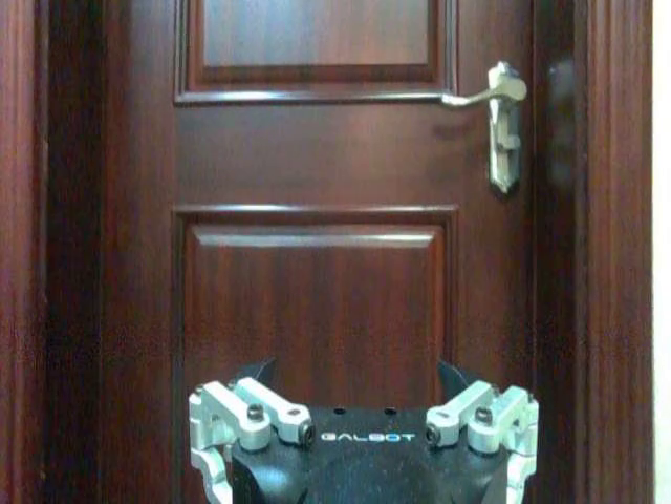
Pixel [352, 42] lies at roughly 52.4cm from the camera.
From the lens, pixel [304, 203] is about 52.3cm away.
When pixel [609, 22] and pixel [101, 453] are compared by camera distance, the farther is pixel [101, 453].
